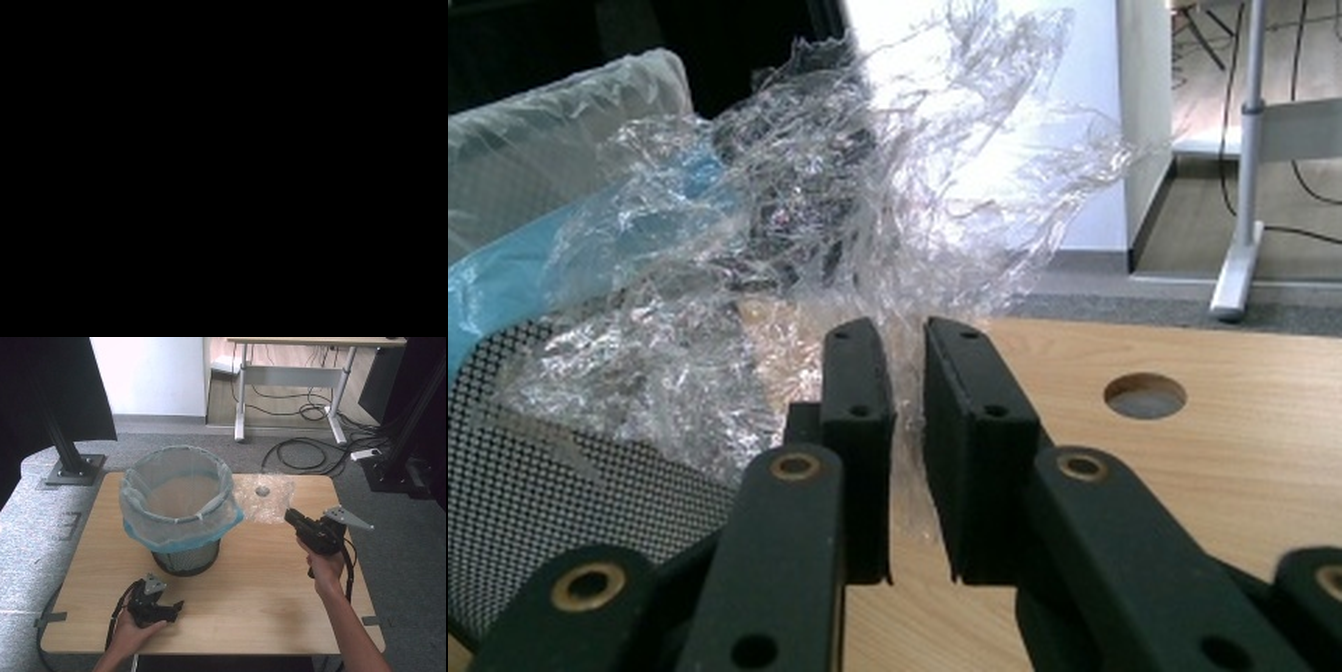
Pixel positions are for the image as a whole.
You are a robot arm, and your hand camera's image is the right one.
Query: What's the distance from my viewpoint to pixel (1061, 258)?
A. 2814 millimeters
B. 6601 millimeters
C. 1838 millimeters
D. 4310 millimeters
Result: C
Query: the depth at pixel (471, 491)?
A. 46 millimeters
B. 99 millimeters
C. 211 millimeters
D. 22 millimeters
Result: C
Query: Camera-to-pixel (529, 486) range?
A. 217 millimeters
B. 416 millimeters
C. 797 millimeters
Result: A
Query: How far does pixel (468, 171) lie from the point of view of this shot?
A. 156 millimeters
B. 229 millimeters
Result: A
